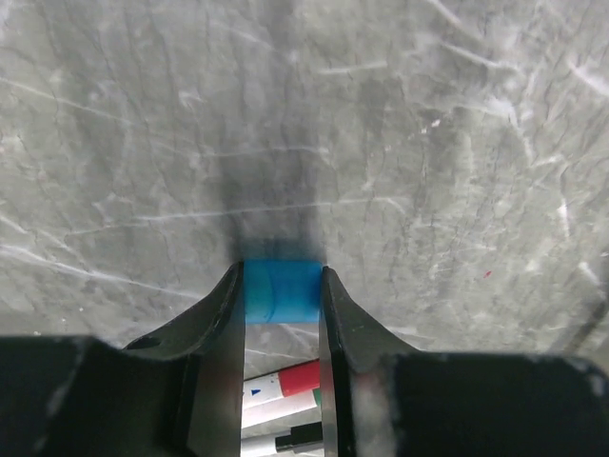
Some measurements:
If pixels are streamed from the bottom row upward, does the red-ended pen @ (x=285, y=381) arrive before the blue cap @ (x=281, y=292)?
yes

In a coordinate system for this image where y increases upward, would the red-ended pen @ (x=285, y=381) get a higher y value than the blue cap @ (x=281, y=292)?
no

